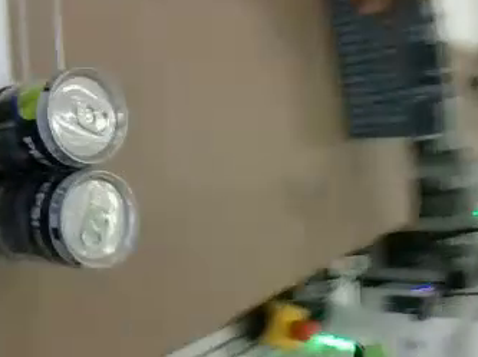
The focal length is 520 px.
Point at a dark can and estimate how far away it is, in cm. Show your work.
Pixel: (76, 220)
Opposite edges: (59, 263), (61, 176)
Span in pixels = sqrt((61 - 59)^2 + (263 - 176)^2) = 87 px
True span ≈ 4.8 cm
Depth = focal length * true span / span in pixels = 520 * 4.8 / 87 = 28.7 cm
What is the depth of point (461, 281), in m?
2.686
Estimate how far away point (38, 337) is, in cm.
41.6
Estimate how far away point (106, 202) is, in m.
0.288
